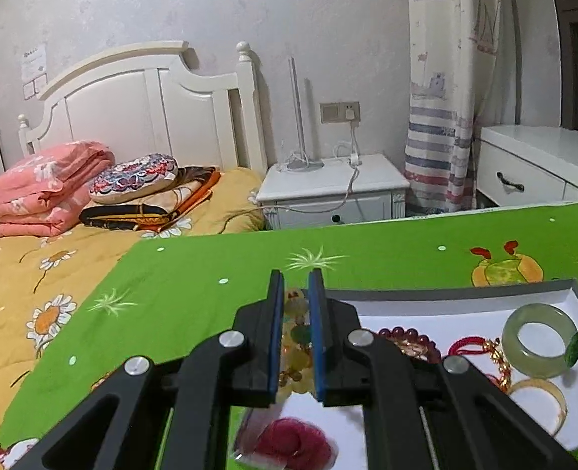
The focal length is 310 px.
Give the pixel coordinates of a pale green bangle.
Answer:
(533,342)

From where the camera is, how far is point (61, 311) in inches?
22.24

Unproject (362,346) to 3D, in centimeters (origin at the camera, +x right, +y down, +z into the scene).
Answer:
(2.0, 3.1, 7.9)

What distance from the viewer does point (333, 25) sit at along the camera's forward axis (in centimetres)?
107.5

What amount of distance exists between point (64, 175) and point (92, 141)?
0.404 metres

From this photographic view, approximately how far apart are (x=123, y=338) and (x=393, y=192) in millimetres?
929

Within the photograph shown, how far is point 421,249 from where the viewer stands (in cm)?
36.5

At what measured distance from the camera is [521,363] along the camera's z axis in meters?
0.178

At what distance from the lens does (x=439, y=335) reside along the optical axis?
0.786 feet

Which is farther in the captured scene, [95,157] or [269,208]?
[95,157]

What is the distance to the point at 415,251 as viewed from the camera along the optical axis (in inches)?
14.29

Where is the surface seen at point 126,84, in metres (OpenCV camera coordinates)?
(-0.787, -0.696, 1.202)

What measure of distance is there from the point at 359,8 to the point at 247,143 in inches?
30.94

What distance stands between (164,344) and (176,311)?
0.050m

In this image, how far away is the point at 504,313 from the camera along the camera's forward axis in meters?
0.237

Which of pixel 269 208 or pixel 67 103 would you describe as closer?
pixel 269 208

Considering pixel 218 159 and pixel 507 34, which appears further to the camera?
pixel 218 159

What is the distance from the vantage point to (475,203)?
0.864m
